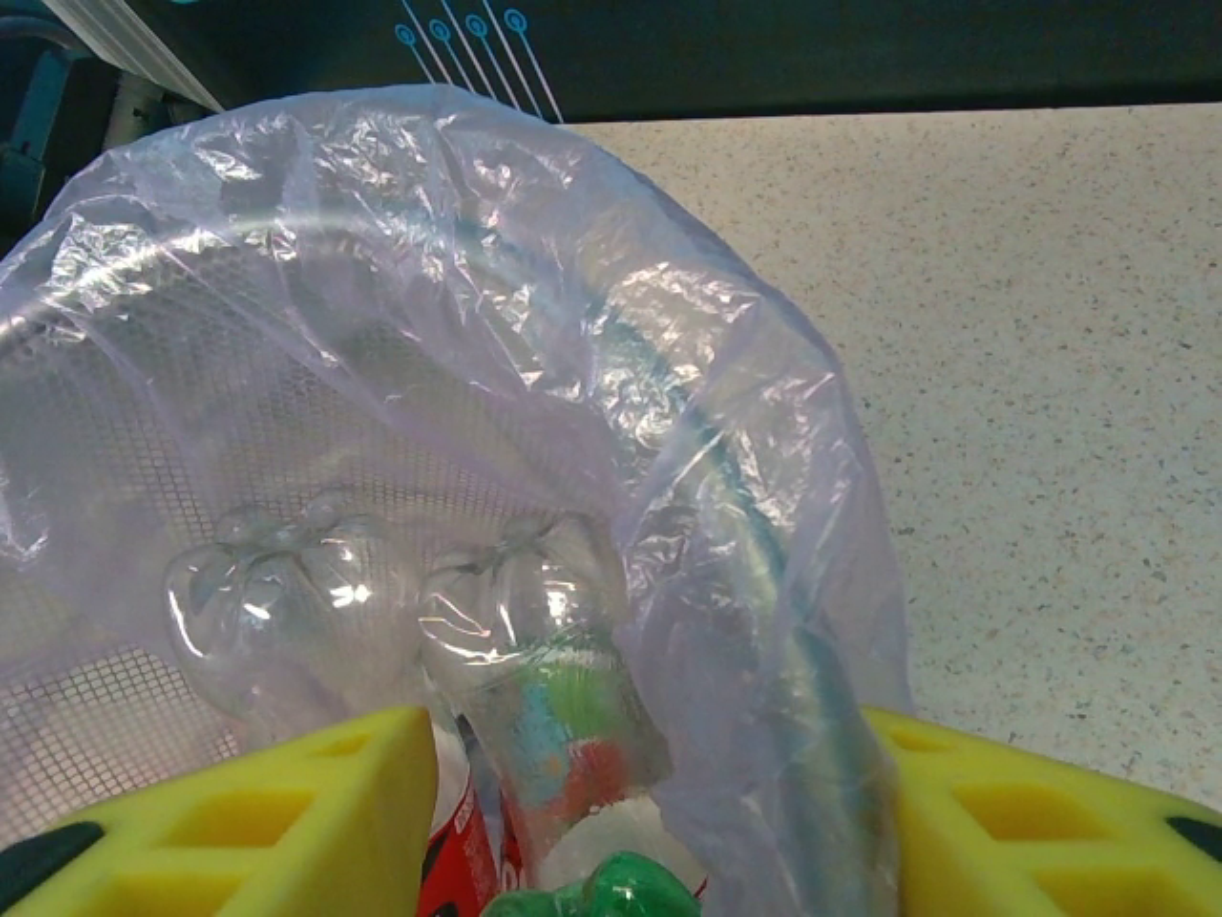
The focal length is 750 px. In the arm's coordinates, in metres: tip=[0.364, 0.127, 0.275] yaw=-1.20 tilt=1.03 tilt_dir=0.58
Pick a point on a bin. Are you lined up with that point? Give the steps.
Bin: pixel (802, 575)
Going straight down, the gripper lands at: (839, 856)
Gap right in the image: about 0.026 m, after correcting for the viewing angle (in raw pixels, the point is left of the landing spot)
Gap up in the image: about 0.015 m
Image right, in the arm's axes = (cos(yaw), sin(yaw)) = (cos(-1.20), sin(-1.20)) = (0.362, -0.932)
Image up, in the arm's axes = (-sin(yaw), cos(yaw)) = (0.932, 0.362)
Move = gap right * image right + gap up * image up = 0.026 * (0.362, -0.932) + 0.015 * (0.932, 0.362) = (0.023, -0.019) m
New position = tip + move = (0.364, 0.127) + (0.023, -0.019) = (0.387, 0.108) m
Length of the move = sqrt(0.023^2 + (-0.019)^2) = 0.030 m
Lined up (within 0.02 m)? 0.030 >= 0.02, so no
